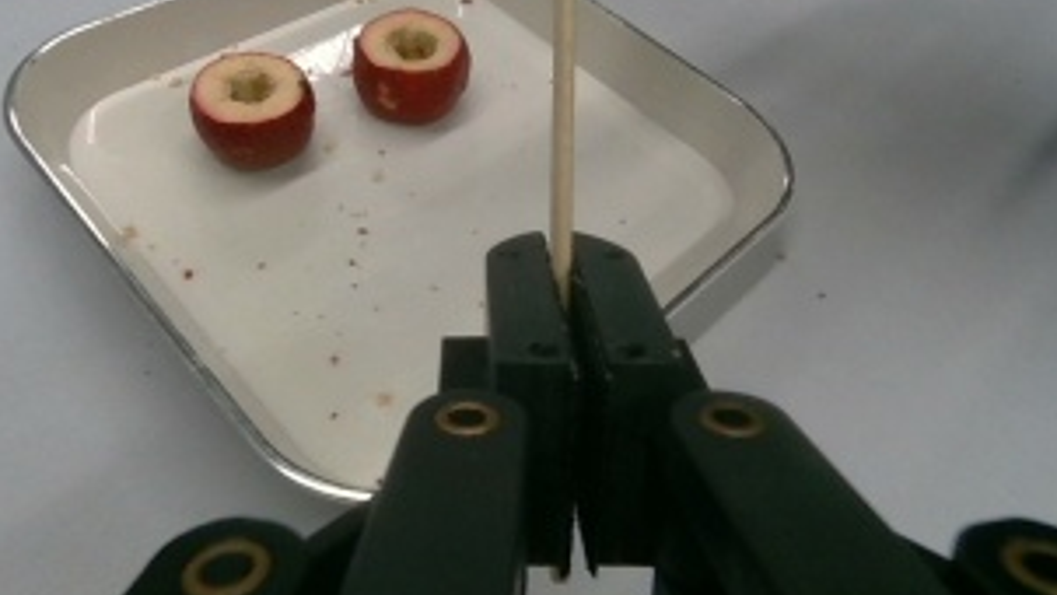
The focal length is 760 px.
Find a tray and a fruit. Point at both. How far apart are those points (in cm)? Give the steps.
Tray: at (302, 264), depth ≈ 17.2 cm
Fruit: at (250, 99), depth ≈ 19.0 cm
Difference across the image ≈ 4.4 cm
Depth difference = 19.0 - 17.2 = 1.8 cm
Straight-line distance = sqrt(difference across the image^2 + depth difference^2) = sqrt(4.4^2 + 1.8^2) = 4.8 cm
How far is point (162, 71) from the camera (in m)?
0.205
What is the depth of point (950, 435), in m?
0.169
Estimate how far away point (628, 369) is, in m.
0.073
